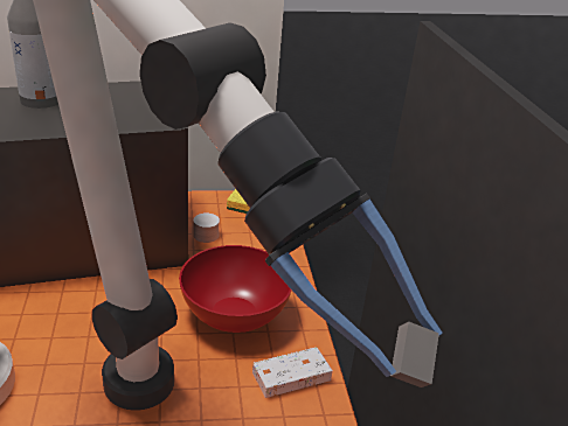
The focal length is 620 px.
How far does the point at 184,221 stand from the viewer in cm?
101.5

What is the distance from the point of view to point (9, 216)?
3.000 ft

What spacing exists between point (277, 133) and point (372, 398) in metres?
1.137

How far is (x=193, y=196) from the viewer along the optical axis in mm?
1264

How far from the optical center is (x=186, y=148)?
95.0cm

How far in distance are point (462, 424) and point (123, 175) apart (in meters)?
0.689

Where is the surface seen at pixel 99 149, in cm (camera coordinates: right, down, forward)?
(-19.8, -6.8, 65.5)

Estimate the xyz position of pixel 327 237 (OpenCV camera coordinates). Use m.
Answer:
(0.170, 0.096, 2.456)

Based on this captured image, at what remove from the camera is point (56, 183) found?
2.986ft

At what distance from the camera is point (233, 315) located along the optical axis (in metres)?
0.862

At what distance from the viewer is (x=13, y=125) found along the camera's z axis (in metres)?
0.898

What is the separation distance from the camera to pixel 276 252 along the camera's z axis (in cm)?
47.3

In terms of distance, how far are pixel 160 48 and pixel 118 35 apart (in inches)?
37.44
